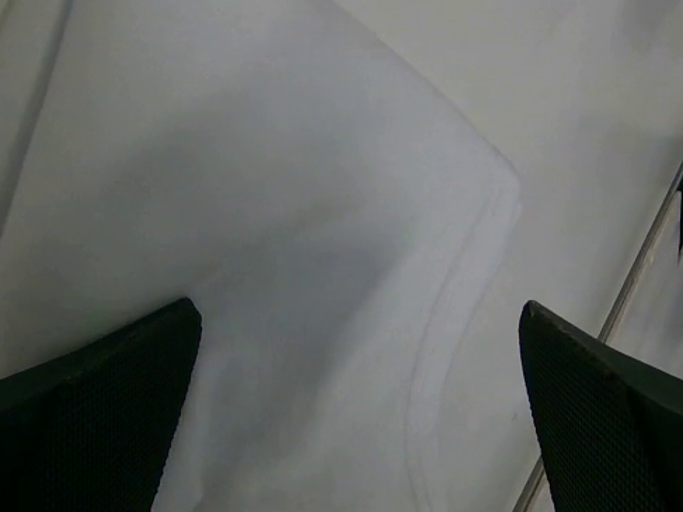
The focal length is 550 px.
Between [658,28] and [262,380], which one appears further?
[658,28]

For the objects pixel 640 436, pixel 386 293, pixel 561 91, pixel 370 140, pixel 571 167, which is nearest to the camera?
pixel 640 436

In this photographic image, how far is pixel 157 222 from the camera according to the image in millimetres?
150

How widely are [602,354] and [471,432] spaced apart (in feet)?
0.789

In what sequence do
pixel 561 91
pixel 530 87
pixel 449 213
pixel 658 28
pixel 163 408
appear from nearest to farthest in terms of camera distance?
pixel 163 408 < pixel 449 213 < pixel 530 87 < pixel 561 91 < pixel 658 28

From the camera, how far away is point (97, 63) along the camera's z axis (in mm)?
130

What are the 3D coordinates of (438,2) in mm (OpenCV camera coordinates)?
(38, -100, 214)

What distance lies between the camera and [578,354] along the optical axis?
10.5 cm

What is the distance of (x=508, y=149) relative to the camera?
278mm

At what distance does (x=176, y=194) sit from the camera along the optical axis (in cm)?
15.2

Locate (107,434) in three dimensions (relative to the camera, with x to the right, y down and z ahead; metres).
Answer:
(-0.043, 0.033, 0.105)

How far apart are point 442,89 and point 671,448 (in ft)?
0.603

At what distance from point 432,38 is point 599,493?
0.582 ft

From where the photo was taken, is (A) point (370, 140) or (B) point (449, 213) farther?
(B) point (449, 213)

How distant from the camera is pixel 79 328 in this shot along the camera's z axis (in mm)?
141

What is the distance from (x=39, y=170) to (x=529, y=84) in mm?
237

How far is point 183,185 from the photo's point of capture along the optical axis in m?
0.153

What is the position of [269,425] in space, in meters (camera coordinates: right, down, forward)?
(-0.025, 0.059, 0.195)

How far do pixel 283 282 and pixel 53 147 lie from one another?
0.082 metres

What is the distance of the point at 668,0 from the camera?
0.426m

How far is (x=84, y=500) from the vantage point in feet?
0.322

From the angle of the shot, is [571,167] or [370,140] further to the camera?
[571,167]

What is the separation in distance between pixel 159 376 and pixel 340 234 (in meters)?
0.090
